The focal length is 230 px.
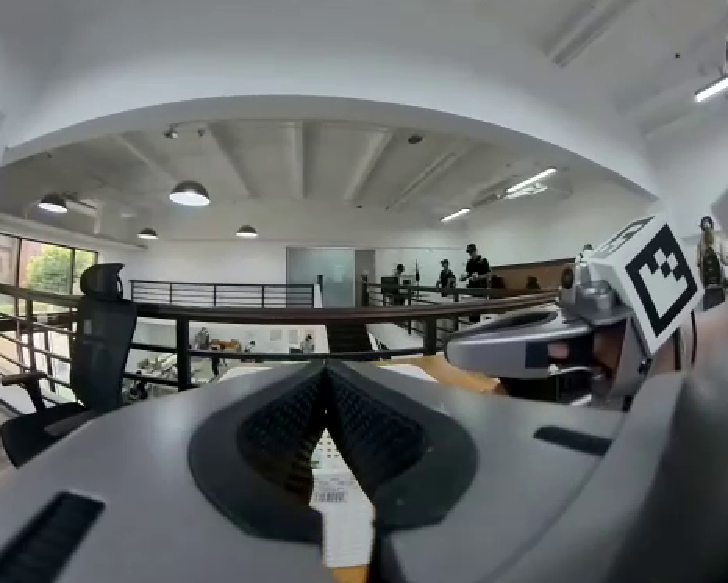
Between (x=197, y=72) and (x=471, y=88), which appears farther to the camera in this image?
(x=471, y=88)

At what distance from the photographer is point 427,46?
116.3cm

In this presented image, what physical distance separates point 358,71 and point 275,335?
6.712 m

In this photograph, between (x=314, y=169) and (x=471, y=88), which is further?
(x=314, y=169)

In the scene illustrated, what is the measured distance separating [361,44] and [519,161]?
4478 millimetres

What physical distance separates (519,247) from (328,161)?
4838mm

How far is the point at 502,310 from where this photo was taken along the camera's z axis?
1.394 metres

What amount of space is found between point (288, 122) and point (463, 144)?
3.134 m

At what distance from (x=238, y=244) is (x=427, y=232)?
5597mm

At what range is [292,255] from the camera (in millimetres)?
6571

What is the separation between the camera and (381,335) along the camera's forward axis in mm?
5764

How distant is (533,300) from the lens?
1453 mm

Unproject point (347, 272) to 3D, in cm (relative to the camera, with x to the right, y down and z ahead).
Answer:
(-48.0, -55.0, 696.9)

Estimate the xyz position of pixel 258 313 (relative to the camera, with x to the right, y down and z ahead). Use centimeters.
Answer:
(-49.1, 11.5, 104.5)

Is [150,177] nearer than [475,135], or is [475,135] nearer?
[475,135]

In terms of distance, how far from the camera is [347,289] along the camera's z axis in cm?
697.6

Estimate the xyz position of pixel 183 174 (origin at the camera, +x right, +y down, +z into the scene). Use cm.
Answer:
(-399.6, -252.9, 385.0)

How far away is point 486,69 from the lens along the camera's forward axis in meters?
1.307

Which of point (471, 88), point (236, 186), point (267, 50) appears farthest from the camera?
point (236, 186)

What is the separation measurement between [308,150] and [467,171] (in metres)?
3.418

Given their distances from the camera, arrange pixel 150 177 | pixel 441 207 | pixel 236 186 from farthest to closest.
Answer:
pixel 441 207 > pixel 236 186 > pixel 150 177

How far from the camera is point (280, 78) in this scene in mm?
924

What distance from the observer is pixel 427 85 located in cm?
115.6
